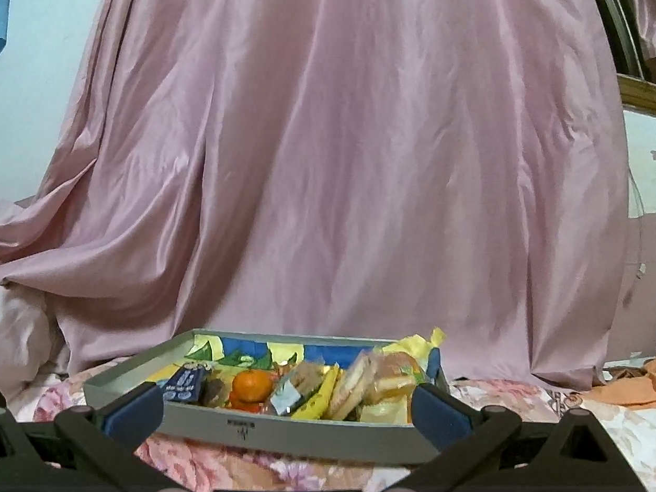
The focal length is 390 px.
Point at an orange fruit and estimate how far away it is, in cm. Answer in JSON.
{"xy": [251, 386], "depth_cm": 34.5}
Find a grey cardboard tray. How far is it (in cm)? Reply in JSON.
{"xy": [353, 442], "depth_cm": 27.5}
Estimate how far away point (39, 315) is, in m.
0.484
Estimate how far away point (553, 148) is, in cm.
50.6
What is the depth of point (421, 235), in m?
0.569
